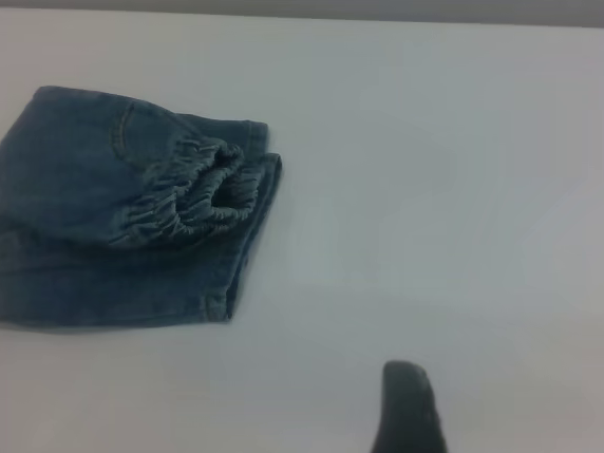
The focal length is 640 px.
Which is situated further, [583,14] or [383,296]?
[583,14]

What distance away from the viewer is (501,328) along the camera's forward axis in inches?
18.50

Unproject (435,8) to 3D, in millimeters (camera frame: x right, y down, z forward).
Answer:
(159, -259, 770)

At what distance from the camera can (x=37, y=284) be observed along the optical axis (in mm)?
514

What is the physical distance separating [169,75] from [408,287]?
36.3cm

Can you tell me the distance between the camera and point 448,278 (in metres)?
0.501

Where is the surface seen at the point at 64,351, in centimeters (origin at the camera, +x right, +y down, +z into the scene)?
(-17.8, 9.4, 48.5)

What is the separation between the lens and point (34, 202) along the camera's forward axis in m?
0.555

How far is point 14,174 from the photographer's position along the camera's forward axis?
0.587 metres

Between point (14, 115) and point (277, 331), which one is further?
point (14, 115)

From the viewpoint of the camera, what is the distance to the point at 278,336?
0.479 meters

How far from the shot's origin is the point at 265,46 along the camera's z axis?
71.4cm

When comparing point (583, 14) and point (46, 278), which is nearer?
point (46, 278)

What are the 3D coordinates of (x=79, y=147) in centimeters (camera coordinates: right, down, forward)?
(-19.8, -7.1, 57.8)

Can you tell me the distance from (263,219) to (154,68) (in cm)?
25.6

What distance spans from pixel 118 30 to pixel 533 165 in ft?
1.609

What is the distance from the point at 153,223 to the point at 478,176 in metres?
0.283

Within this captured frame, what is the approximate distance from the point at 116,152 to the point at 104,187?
4.1 cm

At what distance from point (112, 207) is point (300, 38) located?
0.320 meters

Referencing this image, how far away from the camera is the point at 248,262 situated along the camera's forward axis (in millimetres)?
525

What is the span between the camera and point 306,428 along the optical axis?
43.3 centimetres
